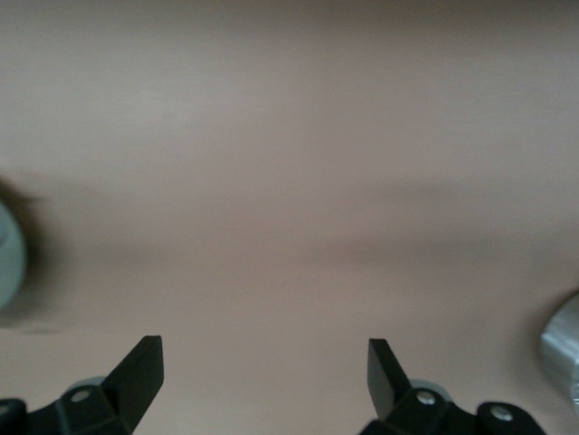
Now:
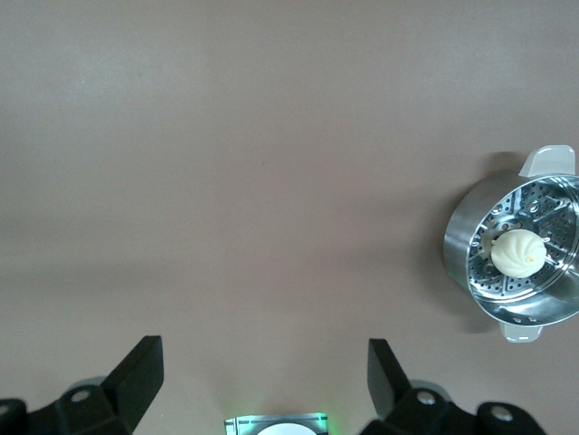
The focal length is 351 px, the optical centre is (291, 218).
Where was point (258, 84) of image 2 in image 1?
[367, 185]
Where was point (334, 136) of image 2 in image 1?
[437, 235]
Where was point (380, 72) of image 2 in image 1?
[490, 176]
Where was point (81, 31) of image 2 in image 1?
[203, 132]
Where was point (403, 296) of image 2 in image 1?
[494, 390]
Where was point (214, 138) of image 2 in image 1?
[319, 233]
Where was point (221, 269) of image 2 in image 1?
[313, 353]
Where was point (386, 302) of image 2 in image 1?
[475, 394]
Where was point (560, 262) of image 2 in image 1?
out of view
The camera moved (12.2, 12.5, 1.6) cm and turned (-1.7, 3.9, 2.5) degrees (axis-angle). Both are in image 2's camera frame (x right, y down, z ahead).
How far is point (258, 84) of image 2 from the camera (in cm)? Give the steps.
In image 1: (367, 185)
Lens distortion: small
With the camera's turn undone = (367, 185) rotated by (1.7, -3.9, -2.5) degrees = (341, 172)
Shift in y = 172 - 84 = 88 px
Pixels from centre = 172 - 218 = -46 px
Depth = (focal length * move down - pixels from centre * move ahead) / shift = (351 * 12.5 - (-46) * 1.6) / 88 = (4387.5 - (-73.6)) / 88 = 4461.1 / 88 = 50.7 cm
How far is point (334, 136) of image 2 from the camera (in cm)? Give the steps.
In image 1: (437, 235)
Lens distortion: small
With the camera's turn undone = (437, 235) rotated by (1.7, -3.9, -2.5) degrees = (410, 219)
Shift in y = 219 - 136 = 83 px
Pixels from centre = 219 - 218 = 1 px
Depth = (focal length * move down - pixels from centre * move ahead) / shift = (351 * 12.5 - 1 * 1.6) / 83 = (4387.5 - 1.6) / 83 = 4385.9 / 83 = 52.8 cm
